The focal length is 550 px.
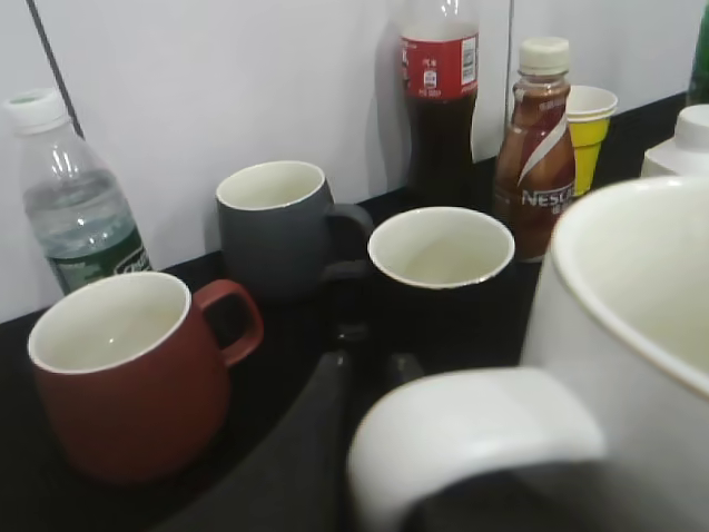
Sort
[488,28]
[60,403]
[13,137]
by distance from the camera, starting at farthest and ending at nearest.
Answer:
[488,28] → [13,137] → [60,403]

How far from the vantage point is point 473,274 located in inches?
12.25

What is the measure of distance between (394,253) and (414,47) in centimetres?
18.4

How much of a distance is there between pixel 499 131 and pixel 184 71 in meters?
0.321

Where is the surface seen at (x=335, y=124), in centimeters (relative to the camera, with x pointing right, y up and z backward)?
(-1.6, 11.9, -45.6)

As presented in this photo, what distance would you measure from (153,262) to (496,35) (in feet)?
1.195

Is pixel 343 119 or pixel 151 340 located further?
pixel 343 119

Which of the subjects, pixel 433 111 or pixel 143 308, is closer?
pixel 143 308

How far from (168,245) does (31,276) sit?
0.095 metres

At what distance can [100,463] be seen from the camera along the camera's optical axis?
26.3 centimetres

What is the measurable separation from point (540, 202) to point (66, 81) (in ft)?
1.063

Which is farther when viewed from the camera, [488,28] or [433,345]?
[488,28]

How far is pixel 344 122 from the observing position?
459 millimetres

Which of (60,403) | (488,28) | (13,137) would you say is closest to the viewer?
(60,403)

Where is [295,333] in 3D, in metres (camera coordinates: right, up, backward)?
(-0.038, -0.044, -0.359)

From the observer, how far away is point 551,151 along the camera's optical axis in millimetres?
372

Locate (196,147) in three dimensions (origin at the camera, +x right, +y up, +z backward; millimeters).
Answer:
(-119, 89, -410)

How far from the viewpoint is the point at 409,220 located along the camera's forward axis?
0.319m

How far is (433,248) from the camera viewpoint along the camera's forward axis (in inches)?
12.83

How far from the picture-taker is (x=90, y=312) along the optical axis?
29.2 cm

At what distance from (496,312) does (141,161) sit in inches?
10.70

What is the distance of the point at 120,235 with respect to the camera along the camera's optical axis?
343mm

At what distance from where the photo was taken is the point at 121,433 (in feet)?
0.836
